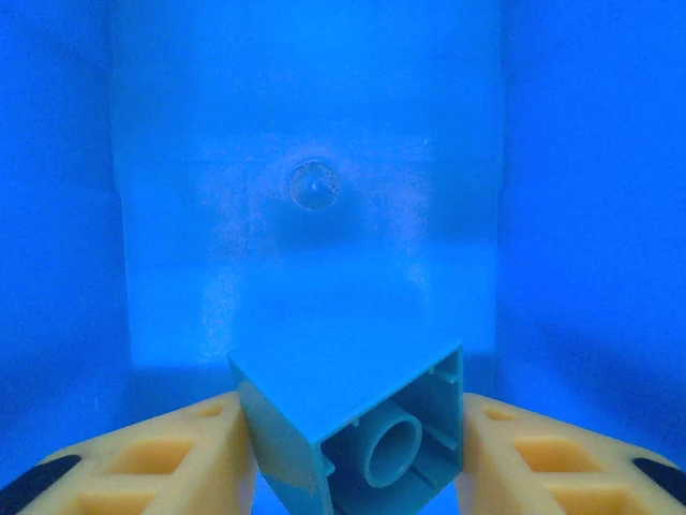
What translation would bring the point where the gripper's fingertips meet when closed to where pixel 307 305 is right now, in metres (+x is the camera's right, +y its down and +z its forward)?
(-0.015, -0.019, 0.048)

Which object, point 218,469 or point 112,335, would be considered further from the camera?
point 112,335

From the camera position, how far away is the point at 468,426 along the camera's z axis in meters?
0.077

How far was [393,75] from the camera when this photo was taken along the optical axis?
13.6cm

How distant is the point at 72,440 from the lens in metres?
0.110

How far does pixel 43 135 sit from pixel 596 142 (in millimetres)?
132

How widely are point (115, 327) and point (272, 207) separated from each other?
0.063 m

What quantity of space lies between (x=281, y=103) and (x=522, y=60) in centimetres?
7.5

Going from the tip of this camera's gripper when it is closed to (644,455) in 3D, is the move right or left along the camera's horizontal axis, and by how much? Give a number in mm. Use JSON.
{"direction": "right", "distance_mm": 44}

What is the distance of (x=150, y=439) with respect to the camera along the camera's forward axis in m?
0.070

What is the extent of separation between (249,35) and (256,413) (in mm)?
115

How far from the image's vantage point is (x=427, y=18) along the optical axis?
0.443ft

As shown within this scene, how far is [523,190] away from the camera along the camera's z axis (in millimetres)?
126

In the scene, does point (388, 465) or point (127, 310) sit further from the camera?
point (127, 310)

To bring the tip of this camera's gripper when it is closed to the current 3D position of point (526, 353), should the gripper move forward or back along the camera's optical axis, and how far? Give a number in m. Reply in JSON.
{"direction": "forward", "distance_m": 0.033}

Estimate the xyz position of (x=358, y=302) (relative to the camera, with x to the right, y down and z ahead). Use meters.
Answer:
(0.003, 0.014, 0.139)

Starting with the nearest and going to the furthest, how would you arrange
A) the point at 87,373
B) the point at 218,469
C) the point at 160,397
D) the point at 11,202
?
the point at 218,469 → the point at 11,202 → the point at 87,373 → the point at 160,397

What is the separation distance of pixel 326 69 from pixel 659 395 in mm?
122

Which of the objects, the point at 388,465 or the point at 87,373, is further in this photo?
the point at 87,373

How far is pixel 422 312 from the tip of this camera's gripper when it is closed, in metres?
0.059

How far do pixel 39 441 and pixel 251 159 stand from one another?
9.4cm

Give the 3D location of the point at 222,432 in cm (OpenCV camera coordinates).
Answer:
(-2.1, 3.0, 7.1)

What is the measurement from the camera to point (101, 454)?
0.064 meters

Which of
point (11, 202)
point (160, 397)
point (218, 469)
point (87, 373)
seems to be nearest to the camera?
point (218, 469)

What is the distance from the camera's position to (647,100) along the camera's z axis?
7.9cm

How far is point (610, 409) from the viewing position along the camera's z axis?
0.091 metres

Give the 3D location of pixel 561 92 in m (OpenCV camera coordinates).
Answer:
(0.054, -0.042, 0.106)
